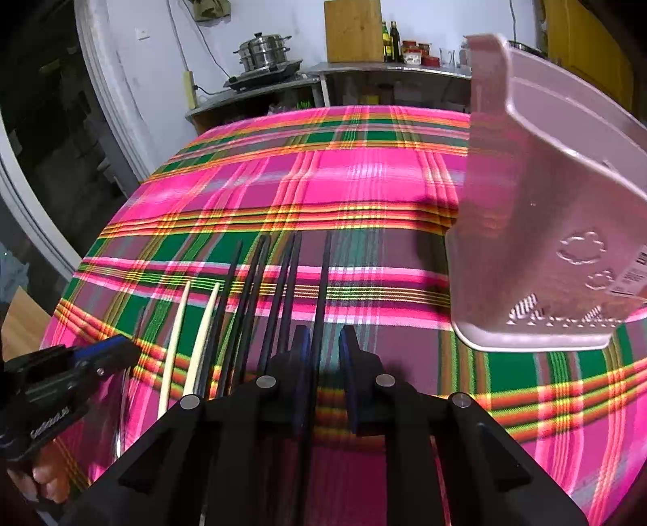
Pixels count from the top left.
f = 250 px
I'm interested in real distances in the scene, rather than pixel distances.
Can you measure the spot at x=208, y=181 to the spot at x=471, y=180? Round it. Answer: 29 cm
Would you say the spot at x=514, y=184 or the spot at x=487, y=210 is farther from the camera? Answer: the spot at x=487, y=210
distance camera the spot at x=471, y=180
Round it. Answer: 11 cm
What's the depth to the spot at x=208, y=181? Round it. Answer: 28 cm
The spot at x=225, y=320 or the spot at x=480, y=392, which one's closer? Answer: the spot at x=480, y=392
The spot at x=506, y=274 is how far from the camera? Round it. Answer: 8 cm
